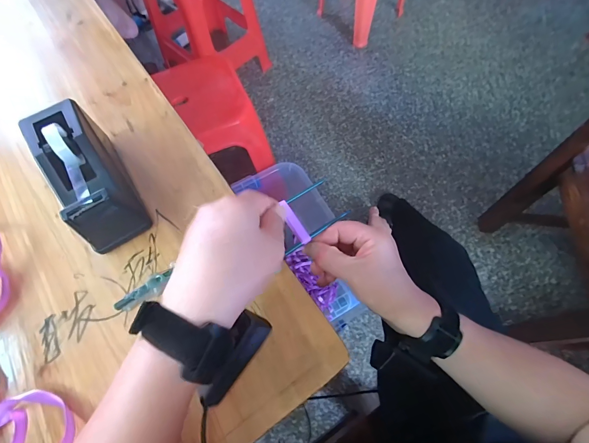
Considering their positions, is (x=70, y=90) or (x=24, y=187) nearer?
(x=24, y=187)

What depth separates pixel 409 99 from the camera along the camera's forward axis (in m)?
1.30

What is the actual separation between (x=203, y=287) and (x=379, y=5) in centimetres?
187.9

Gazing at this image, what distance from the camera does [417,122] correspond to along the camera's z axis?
125.8cm

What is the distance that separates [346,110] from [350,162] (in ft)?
0.84

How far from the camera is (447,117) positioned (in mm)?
1262

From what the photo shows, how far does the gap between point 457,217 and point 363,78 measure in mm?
727

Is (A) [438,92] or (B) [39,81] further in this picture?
(A) [438,92]

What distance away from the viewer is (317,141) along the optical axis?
1.25m

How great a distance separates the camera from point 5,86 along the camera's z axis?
1.431 ft

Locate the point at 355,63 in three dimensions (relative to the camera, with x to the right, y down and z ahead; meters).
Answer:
(0.277, -0.716, 1.410)

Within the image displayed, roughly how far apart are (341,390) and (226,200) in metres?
0.83

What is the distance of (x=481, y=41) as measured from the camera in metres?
1.39

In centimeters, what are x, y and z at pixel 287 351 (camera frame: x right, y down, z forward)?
(-0.6, 11.5, 27.5)

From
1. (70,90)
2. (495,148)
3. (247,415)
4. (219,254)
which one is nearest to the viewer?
(219,254)

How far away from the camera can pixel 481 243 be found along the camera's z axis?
3.416ft

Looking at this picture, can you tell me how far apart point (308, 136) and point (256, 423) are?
1.14 metres

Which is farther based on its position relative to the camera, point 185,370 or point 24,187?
point 24,187

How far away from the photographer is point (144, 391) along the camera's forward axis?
0.642 feet

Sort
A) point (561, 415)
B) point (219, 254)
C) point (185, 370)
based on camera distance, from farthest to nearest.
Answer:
point (561, 415)
point (219, 254)
point (185, 370)

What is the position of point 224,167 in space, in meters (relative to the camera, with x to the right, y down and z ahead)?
(-0.282, -0.217, 1.250)

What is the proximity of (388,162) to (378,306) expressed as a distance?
98.9 cm

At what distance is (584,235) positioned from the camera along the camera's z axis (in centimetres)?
63.7
